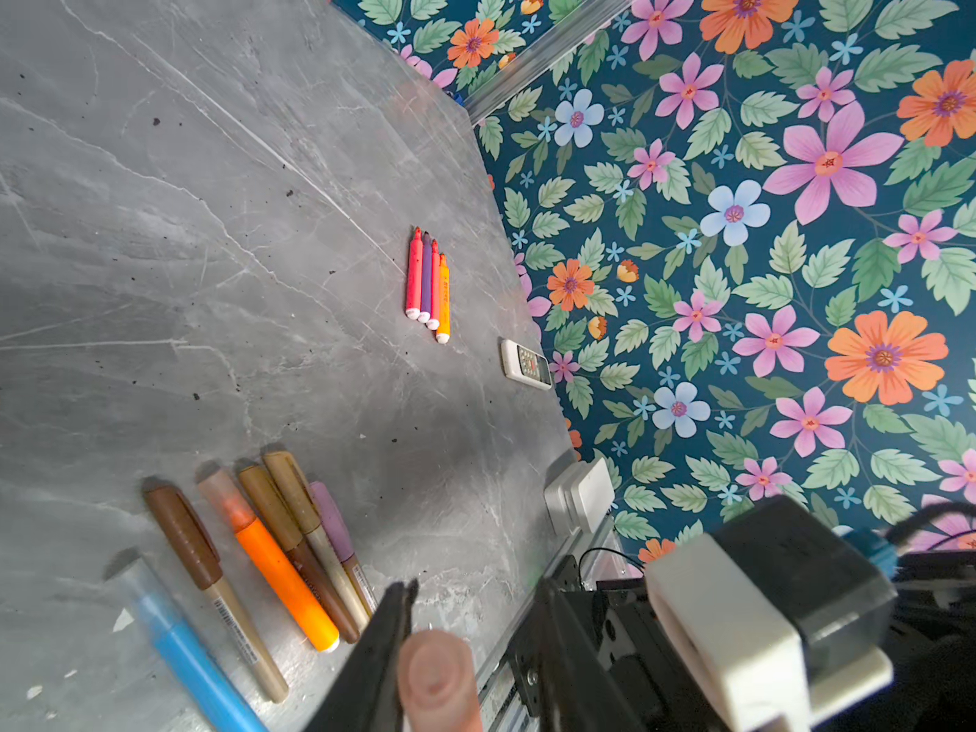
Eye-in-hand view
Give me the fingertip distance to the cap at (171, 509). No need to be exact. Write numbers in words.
eight inches
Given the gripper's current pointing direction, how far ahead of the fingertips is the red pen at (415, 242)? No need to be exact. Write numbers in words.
seventeen inches
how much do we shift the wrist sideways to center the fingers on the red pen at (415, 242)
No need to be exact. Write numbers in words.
left three inches
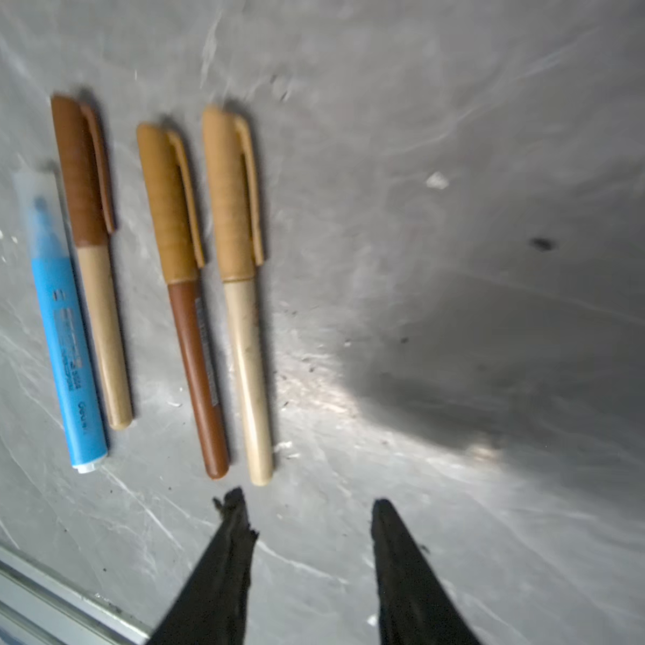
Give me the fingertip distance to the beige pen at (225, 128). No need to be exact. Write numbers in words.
five inches
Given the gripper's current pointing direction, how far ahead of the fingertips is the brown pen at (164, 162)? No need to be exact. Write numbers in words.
three inches
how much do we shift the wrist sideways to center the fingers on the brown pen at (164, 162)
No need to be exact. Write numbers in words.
left two inches
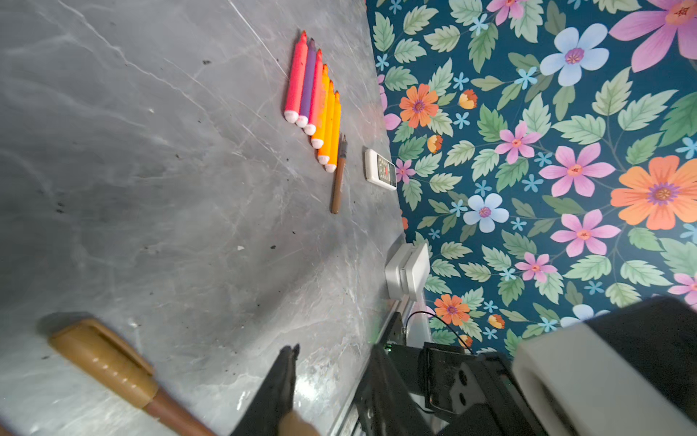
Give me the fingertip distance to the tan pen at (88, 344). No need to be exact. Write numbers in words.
five inches
